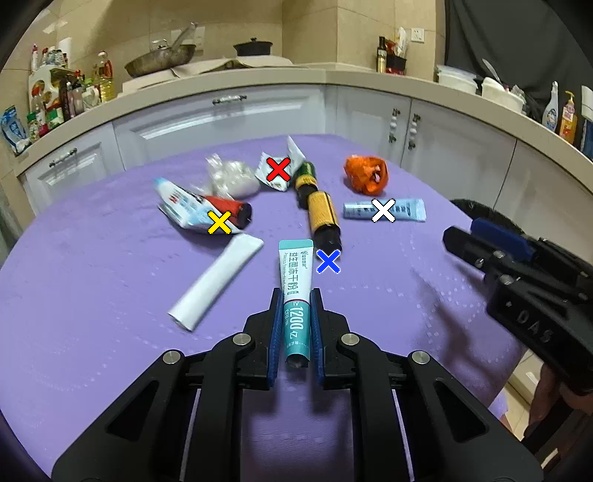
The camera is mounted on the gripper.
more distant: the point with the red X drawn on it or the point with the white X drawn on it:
the point with the red X drawn on it
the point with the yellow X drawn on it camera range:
18.9 centimetres
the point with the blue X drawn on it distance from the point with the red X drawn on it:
17.6 centimetres
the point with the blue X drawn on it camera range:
17.7 centimetres
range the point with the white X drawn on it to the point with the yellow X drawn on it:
15.3 centimetres
